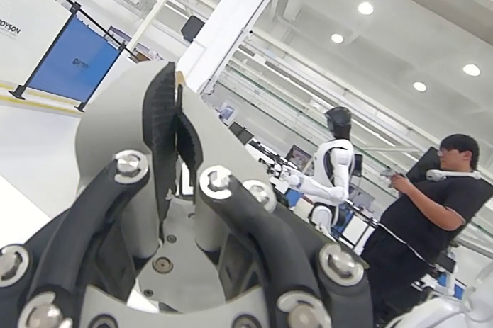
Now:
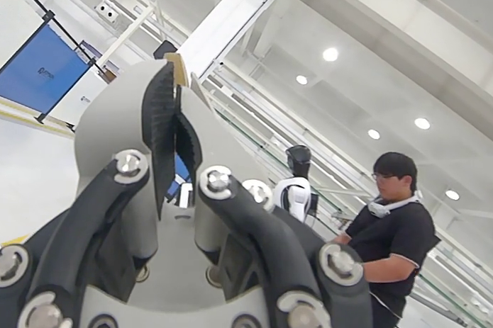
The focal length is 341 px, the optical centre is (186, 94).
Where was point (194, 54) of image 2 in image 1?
[221, 27]
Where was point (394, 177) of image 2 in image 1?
moved
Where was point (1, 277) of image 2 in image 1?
on the gripper
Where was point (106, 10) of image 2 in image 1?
out of view
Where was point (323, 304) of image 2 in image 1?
on the gripper
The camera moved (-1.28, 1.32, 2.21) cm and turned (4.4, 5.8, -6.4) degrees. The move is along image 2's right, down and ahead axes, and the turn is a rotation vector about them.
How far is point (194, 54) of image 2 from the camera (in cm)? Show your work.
Match in image 1: (221, 27)
Lens distortion: small
Corrected for the turn = (221, 27) rotated by (-4.4, -5.8, 6.4) degrees = (192, 56)
Parallax in x = 192 − 194 = -2 px, too small to triangulate
Estimated depth ≈ 588.3 cm
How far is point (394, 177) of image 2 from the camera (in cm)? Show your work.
Match in image 1: it moved, so can't triangulate
Estimated depth ≈ 151.8 cm
